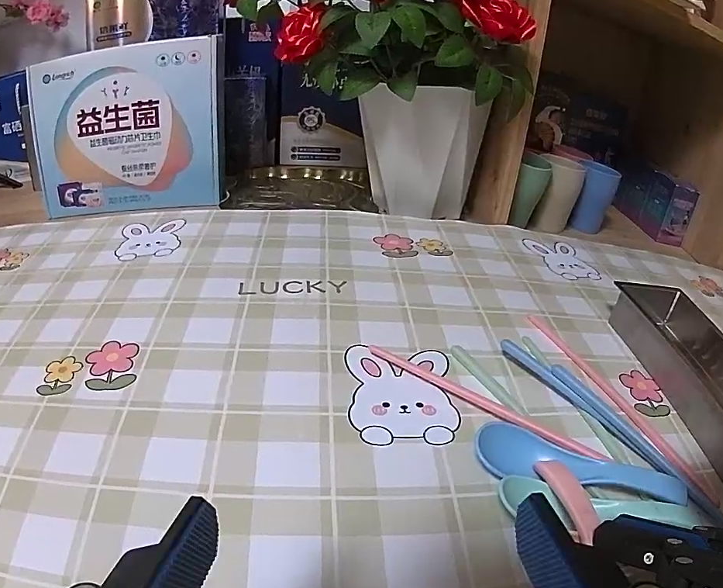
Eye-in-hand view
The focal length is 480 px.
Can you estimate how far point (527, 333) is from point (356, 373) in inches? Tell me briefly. Point (356, 373) and point (527, 333) sit about 6.2 inches from each other.
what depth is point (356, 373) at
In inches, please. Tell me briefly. Point (356, 373) sits 12.5 inches from the camera.
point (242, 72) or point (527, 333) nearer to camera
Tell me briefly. From the camera's viewpoint, the closer of point (242, 72) and point (527, 333) is point (527, 333).
